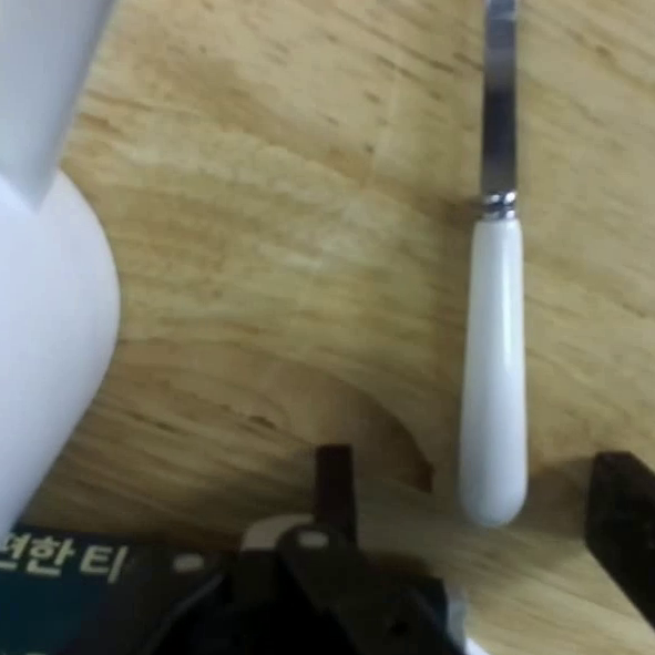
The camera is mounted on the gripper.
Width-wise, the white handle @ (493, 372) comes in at 1.1 centimetres.
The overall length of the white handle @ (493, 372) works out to 6.1 centimetres.
